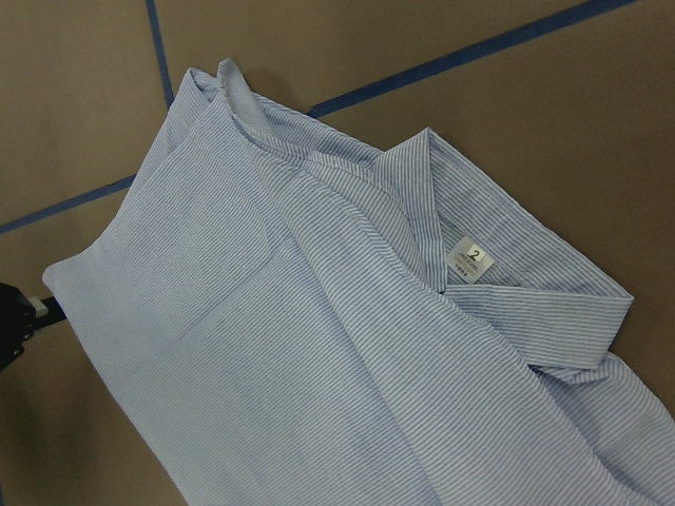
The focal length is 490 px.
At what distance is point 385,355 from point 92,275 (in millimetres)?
328

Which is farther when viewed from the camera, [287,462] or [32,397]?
[32,397]

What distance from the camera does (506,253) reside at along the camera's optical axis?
306 millimetres

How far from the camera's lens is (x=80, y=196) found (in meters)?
0.50

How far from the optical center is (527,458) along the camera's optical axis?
263 mm

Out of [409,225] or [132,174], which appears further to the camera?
[132,174]

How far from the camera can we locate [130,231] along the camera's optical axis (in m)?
0.45

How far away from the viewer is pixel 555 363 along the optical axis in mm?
288

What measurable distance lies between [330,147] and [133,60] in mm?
232

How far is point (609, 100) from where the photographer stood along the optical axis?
0.937 feet

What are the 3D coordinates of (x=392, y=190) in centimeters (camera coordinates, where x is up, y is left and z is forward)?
(4.1, -3.6, 32.7)

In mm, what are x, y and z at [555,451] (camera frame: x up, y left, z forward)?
(-107, -116, 260)

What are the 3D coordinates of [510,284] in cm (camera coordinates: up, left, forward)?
(-2.1, -10.8, 30.6)

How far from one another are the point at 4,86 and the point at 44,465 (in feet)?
1.41

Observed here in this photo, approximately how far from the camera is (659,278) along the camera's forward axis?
0.28 m

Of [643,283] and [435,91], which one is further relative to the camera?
[435,91]

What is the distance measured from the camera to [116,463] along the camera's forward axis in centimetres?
49.6

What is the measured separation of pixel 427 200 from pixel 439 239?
0.03m

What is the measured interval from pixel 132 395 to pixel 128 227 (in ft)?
0.52

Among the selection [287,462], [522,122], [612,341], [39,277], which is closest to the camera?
[612,341]

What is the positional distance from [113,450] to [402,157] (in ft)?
1.37

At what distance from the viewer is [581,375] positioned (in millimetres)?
286

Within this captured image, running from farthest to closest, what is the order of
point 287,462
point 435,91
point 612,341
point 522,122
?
point 287,462 → point 435,91 → point 522,122 → point 612,341
